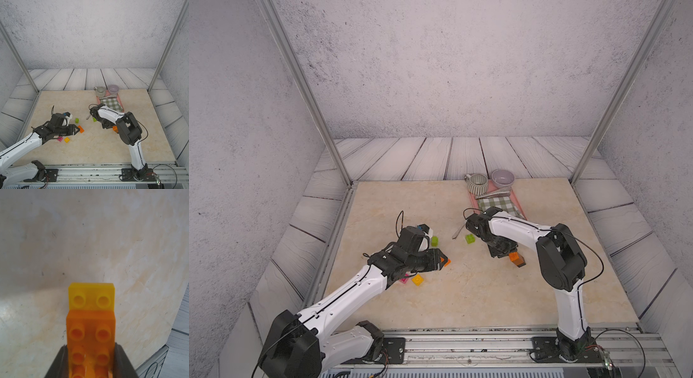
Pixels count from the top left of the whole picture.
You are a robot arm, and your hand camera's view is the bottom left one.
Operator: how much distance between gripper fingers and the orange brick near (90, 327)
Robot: Approx. 24 millimetres
